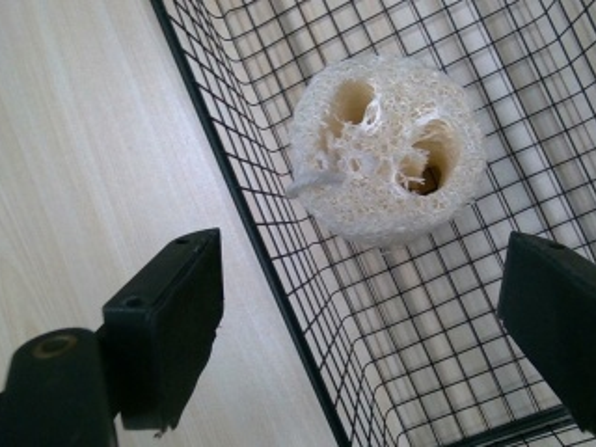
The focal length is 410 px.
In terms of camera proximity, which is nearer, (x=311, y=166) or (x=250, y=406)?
(x=311, y=166)

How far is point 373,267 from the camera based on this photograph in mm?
202

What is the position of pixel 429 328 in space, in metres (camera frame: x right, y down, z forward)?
(0.065, 0.052, 0.197)

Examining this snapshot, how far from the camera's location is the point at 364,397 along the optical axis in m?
0.21

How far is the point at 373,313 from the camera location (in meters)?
0.20

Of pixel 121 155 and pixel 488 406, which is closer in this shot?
pixel 488 406

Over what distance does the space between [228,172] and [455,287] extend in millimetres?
126

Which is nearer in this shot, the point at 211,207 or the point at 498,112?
the point at 498,112

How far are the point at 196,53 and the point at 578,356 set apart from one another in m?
0.21

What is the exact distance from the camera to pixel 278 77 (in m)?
0.21

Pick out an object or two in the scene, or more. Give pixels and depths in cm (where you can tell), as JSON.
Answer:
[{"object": "black wire basket", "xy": [580, 112]}, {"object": "pale loofah slice", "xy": [386, 151], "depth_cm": 12.1}]

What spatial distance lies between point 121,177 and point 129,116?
3.4 cm

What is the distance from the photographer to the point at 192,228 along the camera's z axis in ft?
0.73

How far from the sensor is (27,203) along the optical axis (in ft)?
0.80

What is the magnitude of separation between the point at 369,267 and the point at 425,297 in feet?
0.10

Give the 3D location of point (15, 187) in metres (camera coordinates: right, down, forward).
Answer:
(-0.166, -0.021, 0.247)

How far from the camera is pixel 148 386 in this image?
0.07 meters

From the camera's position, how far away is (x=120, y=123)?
231 mm
